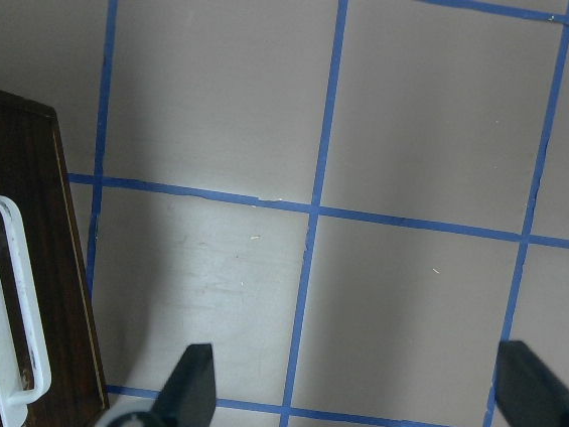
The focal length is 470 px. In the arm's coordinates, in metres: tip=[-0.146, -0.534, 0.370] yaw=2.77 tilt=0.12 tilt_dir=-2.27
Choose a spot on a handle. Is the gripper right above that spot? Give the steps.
Handle: pixel (13, 398)
Where the gripper would land: (325, 244)
Offset right in the picture: about -0.247 m
Offset up in the picture: about -0.098 m
Picture right, in the arm's axes = (cos(yaw), sin(yaw)) = (cos(2.77), sin(2.77)) = (-0.932, 0.363)
Picture up, in the arm's axes = (-sin(yaw), cos(yaw)) = (-0.363, -0.932)
Move = offset right * picture right + offset up * picture up = -0.247 * (-0.932, 0.363) + (-0.098) * (-0.363, -0.932) = (0.266, 0.002) m
Goal = tip + move = (-0.146, -0.534) + (0.266, 0.002) = (0.120, -0.532) m
Length of the move = sqrt(0.266^2 + 0.002^2) = 0.266 m
Lined up (within 0.02 m)? 0.266 >= 0.02, so no
